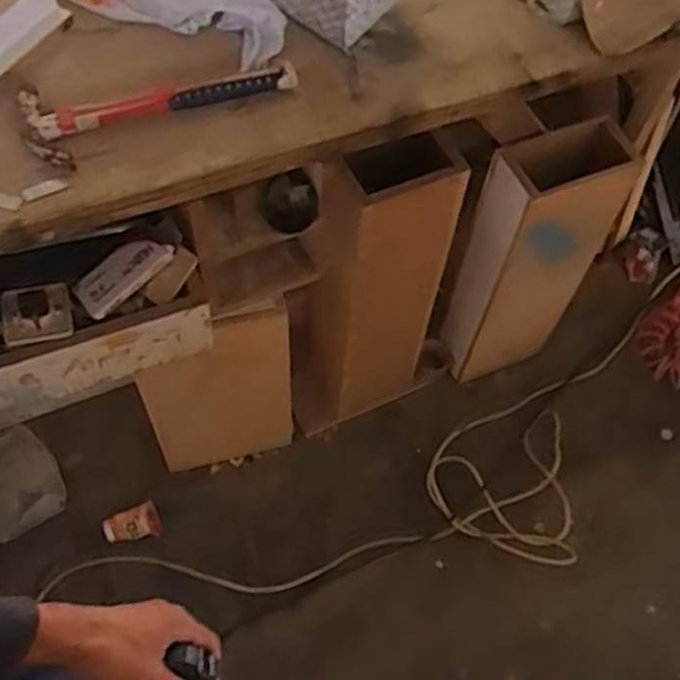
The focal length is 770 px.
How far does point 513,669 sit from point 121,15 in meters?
1.210

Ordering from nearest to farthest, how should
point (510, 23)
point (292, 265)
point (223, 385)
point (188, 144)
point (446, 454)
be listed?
point (188, 144) < point (510, 23) < point (292, 265) < point (223, 385) < point (446, 454)

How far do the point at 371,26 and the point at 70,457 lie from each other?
38.44 inches

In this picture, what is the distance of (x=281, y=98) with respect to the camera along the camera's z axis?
931 millimetres

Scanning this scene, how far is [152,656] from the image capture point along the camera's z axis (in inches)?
22.49

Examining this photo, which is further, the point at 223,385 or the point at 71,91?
the point at 223,385

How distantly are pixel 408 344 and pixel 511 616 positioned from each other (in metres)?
0.537

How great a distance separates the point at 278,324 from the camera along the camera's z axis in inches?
48.10

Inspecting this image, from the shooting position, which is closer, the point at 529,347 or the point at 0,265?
the point at 0,265

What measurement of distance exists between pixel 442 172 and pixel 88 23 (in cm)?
49.6

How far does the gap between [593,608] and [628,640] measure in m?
0.078

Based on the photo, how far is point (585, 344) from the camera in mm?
1702

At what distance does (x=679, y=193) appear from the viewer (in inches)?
73.18

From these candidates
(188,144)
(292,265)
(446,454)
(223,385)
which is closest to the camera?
(188,144)

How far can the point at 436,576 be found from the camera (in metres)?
1.418

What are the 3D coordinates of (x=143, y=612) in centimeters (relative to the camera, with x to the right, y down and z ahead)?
(-15.3, 21.3, 58.8)

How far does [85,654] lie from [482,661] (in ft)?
3.210

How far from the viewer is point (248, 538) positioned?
1.461 meters

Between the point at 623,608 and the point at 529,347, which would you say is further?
the point at 529,347

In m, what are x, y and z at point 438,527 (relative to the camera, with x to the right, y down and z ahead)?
(0.188, 0.361, 1.450)

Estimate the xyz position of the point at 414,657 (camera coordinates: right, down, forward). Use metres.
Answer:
(0.135, 0.576, 1.359)

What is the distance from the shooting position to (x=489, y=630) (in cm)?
137.4

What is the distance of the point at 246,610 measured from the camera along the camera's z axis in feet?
4.558
